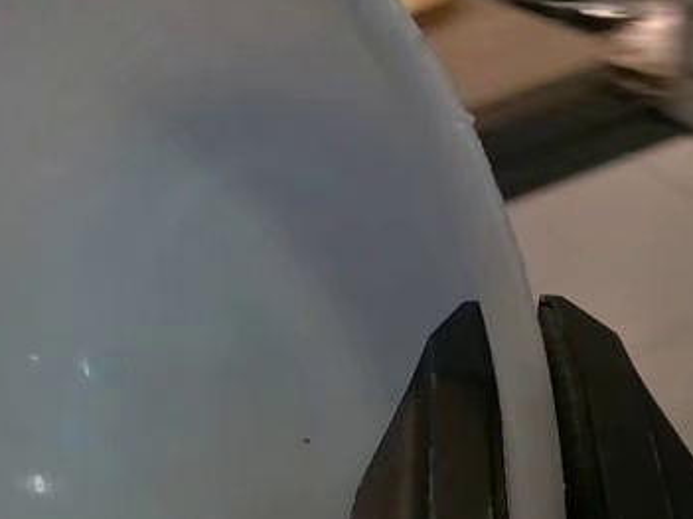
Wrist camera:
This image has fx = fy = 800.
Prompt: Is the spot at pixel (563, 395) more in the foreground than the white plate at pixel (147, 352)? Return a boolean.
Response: True

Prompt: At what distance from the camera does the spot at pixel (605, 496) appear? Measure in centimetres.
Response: Close to 6.7 cm.

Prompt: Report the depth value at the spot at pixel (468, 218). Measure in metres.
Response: Looks like 0.073 m.

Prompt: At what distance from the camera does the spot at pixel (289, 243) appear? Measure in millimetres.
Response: 130 mm from the camera.

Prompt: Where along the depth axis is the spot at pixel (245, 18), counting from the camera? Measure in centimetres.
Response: The spot at pixel (245, 18) sits about 11.2 cm away.

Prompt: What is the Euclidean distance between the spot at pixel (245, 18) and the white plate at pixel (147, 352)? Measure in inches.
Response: Around 2.6 in, point to point.

